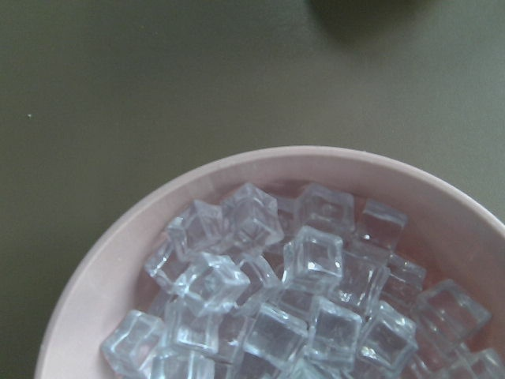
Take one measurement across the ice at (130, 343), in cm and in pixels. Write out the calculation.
Real size: about 2.2 cm
Opposite edges: (109, 336), (155, 351)
Apparent size = sqrt((155 - 109)^2 + (351 - 336)^2) = 48 px
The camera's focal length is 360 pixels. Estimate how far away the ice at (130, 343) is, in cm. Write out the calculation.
Depth = focal length * real size / apparent size = 360 * 2.2 / 48 = 16.5 cm
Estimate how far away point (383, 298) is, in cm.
17.8
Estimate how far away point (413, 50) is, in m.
0.230
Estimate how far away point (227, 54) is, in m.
0.234
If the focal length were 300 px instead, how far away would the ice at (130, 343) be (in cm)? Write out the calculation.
Depth = focal length * real size / apparent size = 300 * 2.2 / 48 = 13.8 cm
